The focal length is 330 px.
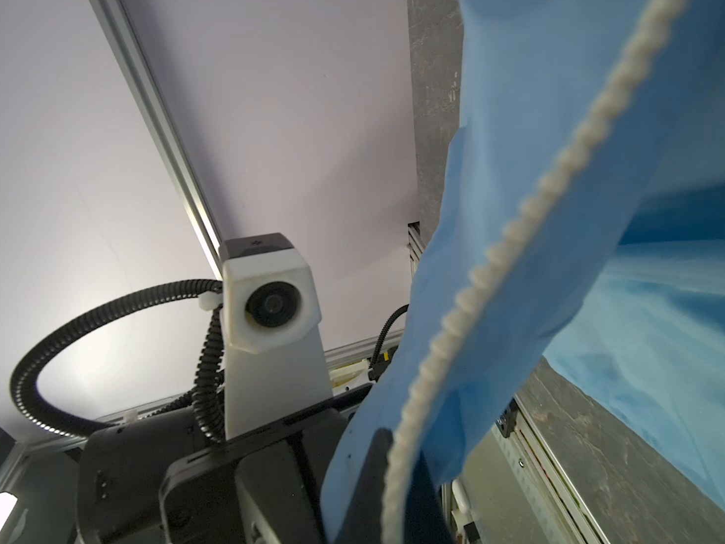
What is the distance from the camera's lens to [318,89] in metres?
0.544

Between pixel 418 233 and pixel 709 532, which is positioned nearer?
pixel 709 532

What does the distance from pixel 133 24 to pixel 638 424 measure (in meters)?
0.678

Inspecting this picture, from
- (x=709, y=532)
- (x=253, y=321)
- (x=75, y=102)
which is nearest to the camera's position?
(x=253, y=321)

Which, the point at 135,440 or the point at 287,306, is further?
the point at 135,440

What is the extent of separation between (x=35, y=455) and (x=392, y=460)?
1.075 metres

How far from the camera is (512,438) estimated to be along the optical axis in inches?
16.70

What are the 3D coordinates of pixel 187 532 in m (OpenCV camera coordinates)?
(-0.036, 0.051, 0.075)

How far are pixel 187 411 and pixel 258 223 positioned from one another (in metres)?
0.475

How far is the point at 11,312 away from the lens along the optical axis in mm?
656

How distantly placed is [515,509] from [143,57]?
78.4 cm

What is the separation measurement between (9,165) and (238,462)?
2.248 ft

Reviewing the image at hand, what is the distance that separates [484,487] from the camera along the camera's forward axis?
594 millimetres

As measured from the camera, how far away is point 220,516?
0.092 m

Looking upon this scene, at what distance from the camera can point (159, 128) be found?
0.515 m

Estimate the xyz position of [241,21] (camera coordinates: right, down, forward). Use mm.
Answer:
(-173, -341, 484)

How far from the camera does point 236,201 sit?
622 mm

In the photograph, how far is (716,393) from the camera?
151mm

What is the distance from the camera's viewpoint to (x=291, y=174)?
0.611 m

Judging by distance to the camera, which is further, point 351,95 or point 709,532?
point 351,95

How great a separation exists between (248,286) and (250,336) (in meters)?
0.019

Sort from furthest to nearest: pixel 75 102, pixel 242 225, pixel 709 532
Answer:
pixel 242 225 → pixel 75 102 → pixel 709 532

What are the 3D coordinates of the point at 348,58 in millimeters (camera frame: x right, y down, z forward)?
(-21, -324, 526)
